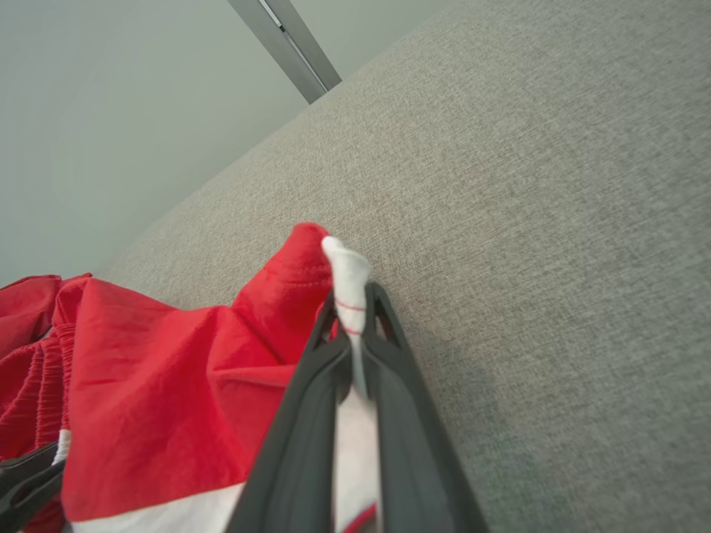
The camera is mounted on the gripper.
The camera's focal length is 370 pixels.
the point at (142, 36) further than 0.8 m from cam No.
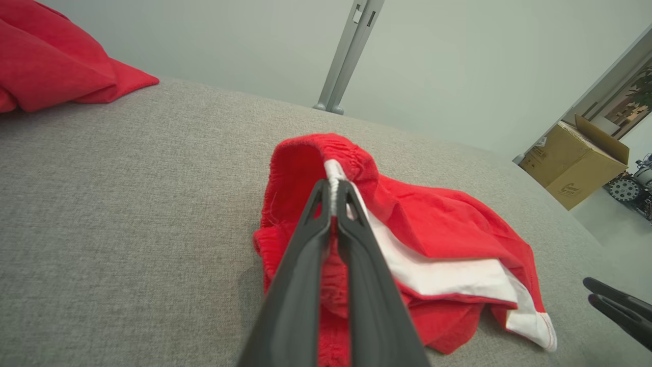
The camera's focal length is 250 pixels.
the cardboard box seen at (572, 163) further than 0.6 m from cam Yes.
